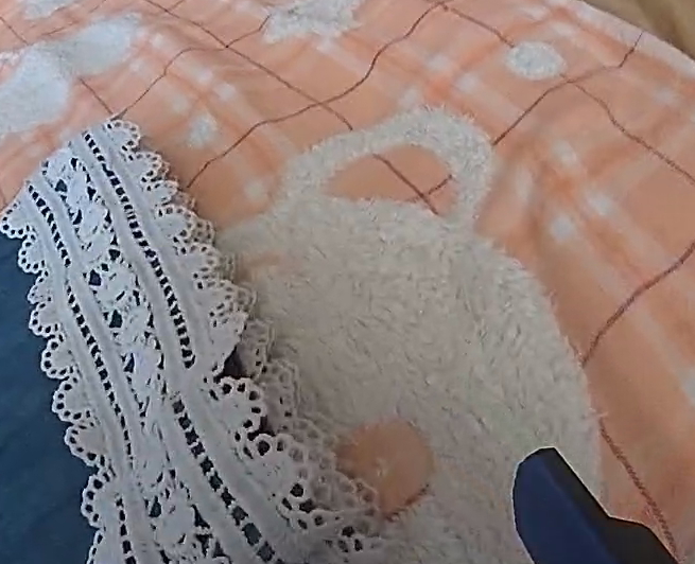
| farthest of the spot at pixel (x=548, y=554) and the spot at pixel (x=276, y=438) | The spot at pixel (x=276, y=438) |
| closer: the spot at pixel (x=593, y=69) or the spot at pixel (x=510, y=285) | The spot at pixel (x=510, y=285) |
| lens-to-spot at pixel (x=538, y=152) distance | 21 centimeters |
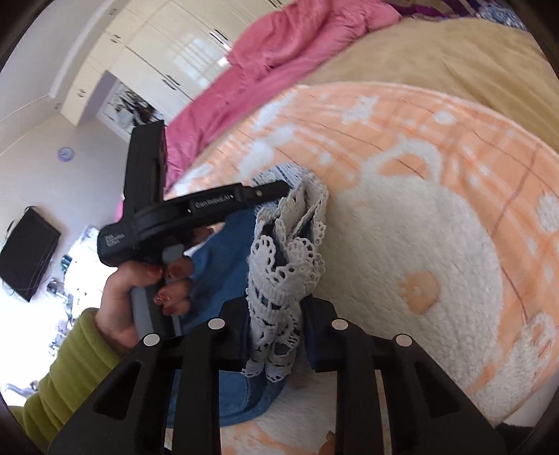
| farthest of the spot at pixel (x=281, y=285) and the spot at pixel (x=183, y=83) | The spot at pixel (x=183, y=83) |
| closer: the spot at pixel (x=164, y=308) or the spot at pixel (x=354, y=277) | The spot at pixel (x=354, y=277) |
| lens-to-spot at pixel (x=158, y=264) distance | 16 centimeters |
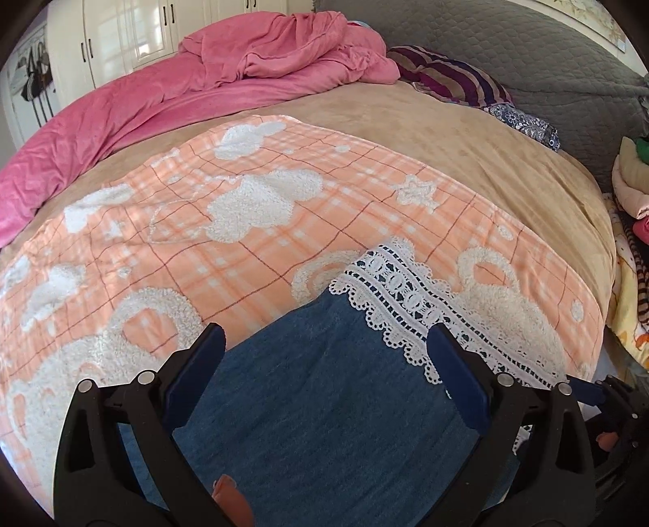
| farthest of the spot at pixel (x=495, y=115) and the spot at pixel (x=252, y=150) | The spot at pixel (x=495, y=115) |
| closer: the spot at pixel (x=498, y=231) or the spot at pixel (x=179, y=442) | The spot at pixel (x=179, y=442) |
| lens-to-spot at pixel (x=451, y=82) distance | 62 centimeters |
